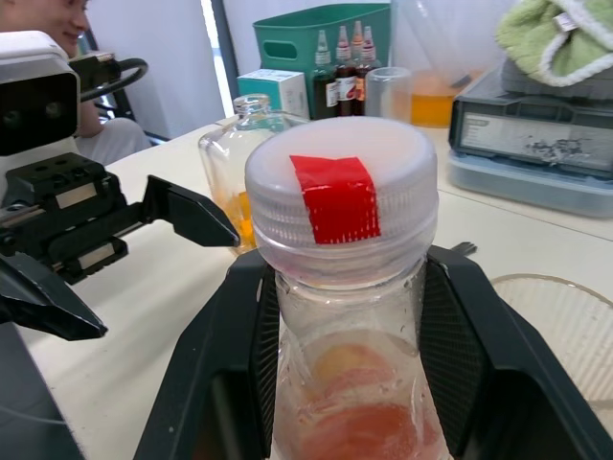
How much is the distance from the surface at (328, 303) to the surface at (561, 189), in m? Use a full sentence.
Between the surface at (328, 303) and the surface at (561, 189), the distance is 0.379 metres.
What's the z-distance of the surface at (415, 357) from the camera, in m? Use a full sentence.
The distance between the lens and the surface at (415, 357) is 0.088 metres.
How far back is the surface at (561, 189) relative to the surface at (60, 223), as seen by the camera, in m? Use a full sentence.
Depth-wise, the surface at (561, 189) exceeds the surface at (60, 223) by 0.188 metres.
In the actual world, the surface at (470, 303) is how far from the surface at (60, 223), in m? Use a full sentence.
The segment joining the surface at (470, 303) and the surface at (60, 223) has a length of 0.180 metres.
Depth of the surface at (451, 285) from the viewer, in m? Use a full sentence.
Relative to the camera, the surface at (451, 285) sits at a depth of 0.071 metres.
